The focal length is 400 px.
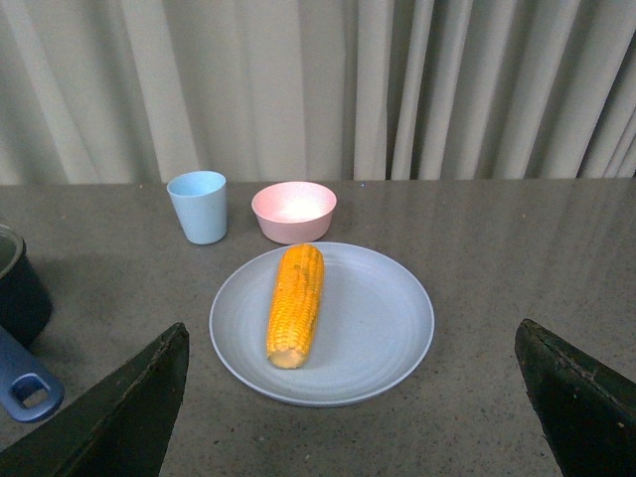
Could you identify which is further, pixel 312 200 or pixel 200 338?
pixel 312 200

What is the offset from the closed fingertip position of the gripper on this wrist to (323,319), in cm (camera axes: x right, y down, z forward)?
(-0.2, 5.9, 32.0)

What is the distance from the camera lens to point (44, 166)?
72.8 cm

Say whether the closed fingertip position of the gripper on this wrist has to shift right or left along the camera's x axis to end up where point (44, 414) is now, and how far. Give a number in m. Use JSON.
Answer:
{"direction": "left", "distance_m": 0.178}

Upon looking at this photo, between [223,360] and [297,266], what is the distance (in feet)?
0.412

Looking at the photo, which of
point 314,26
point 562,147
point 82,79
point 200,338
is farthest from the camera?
point 562,147

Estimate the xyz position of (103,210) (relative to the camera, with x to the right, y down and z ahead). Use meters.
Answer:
(-0.345, -0.053, 0.633)

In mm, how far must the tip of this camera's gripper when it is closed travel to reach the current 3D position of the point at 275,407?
273

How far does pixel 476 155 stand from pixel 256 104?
1.286ft

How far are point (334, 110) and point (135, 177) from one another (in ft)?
1.258

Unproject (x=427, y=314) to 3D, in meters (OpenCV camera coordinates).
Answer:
(0.110, 0.072, 0.396)

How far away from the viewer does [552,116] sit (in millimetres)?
671

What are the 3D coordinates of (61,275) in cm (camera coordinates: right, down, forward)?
(-32.5, 4.1, 49.6)

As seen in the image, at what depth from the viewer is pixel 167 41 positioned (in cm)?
57.7

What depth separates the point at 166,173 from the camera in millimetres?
704

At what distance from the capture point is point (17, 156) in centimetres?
70.0

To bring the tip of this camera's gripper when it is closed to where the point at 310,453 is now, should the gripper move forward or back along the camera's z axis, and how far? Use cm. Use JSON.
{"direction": "forward", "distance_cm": 20.8}

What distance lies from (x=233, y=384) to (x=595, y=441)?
1.076 ft

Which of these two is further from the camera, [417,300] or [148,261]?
[148,261]

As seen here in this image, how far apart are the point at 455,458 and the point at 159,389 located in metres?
0.295

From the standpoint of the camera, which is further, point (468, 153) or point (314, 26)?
point (468, 153)

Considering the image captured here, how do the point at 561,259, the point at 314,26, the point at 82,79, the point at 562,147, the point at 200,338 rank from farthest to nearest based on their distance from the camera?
the point at 562,147 → the point at 82,79 → the point at 314,26 → the point at 561,259 → the point at 200,338

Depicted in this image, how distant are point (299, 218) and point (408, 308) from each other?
0.248m

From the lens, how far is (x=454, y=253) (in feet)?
1.733

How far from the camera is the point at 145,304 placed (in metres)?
0.451

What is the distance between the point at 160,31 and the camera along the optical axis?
568mm

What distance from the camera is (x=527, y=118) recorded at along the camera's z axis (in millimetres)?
654
